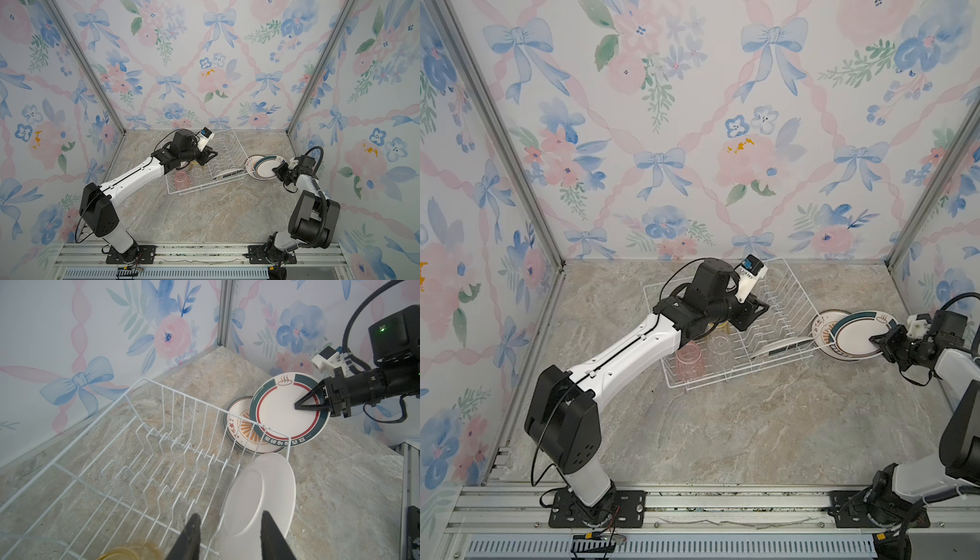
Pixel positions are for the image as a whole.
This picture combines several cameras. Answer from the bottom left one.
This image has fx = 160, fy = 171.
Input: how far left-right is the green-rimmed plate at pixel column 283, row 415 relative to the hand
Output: right: 13.9 cm
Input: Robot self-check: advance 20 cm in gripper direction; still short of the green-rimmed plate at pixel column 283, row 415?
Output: yes
